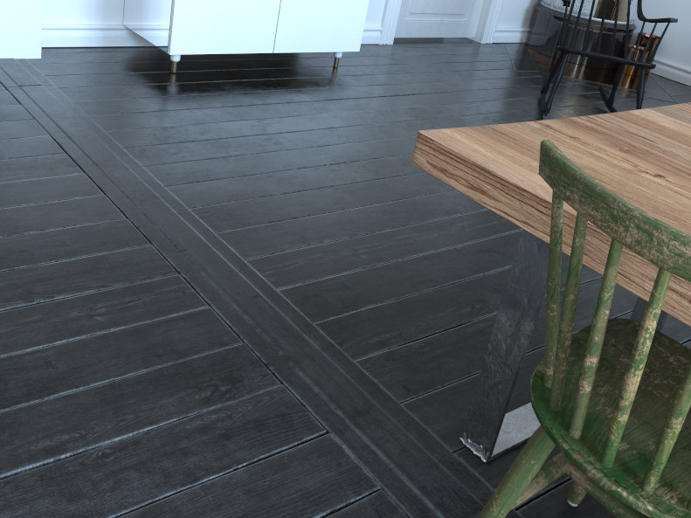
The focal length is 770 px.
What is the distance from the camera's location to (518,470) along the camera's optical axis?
1.28 metres

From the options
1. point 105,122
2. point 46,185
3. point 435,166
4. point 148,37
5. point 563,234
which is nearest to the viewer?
point 563,234

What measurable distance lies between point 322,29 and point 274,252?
2124 millimetres

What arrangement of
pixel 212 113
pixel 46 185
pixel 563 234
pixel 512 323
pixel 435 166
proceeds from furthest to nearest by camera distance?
pixel 212 113, pixel 46 185, pixel 512 323, pixel 435 166, pixel 563 234

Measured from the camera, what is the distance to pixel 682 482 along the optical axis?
1.09 meters

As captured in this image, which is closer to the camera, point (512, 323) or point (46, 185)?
point (512, 323)

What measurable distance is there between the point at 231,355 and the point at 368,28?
11.8 feet

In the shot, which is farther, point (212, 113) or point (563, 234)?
point (212, 113)

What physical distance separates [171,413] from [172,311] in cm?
38

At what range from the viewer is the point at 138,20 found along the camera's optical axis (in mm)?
3782

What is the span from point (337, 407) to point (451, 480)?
0.96 feet

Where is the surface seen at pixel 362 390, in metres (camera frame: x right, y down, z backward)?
(0.04, 0.30, -1.85)

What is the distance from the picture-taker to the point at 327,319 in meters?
2.09

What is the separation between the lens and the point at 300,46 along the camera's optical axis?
4.04 m

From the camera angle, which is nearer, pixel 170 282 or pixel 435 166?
pixel 435 166

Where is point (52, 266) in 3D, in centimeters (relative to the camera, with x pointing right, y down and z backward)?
(-78, 2, -205)

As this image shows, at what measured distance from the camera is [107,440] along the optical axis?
5.10 feet

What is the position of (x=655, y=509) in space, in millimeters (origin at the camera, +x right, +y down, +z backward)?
(393, 315, -1034)

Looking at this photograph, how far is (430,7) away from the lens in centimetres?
534

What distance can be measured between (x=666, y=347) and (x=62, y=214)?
5.62ft

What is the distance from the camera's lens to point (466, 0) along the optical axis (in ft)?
18.2

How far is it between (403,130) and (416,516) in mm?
2318

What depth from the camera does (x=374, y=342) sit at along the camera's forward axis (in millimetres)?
2030
